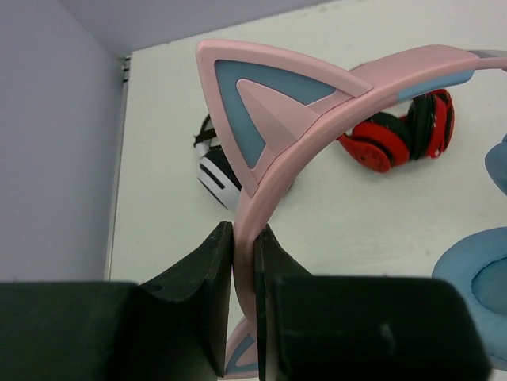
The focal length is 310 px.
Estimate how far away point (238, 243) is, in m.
0.12
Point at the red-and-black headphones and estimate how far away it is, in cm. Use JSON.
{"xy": [388, 140], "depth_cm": 39.6}
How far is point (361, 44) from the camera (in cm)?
54.1
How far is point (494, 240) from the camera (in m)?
0.17
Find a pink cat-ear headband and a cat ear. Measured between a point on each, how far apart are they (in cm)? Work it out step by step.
Pink cat-ear headband: at (280, 103), depth ~ 9.9 cm
Cat ear: at (266, 93), depth ~ 9.9 cm
Difference in the image plane ~ 0.6 cm
Depth difference = 9.9 - 9.9 = 0.0 cm
Distance = sqrt(difference in the image plane**2 + depth difference**2) = sqrt(0.6**2 + 0.0**2) = 0.6 cm
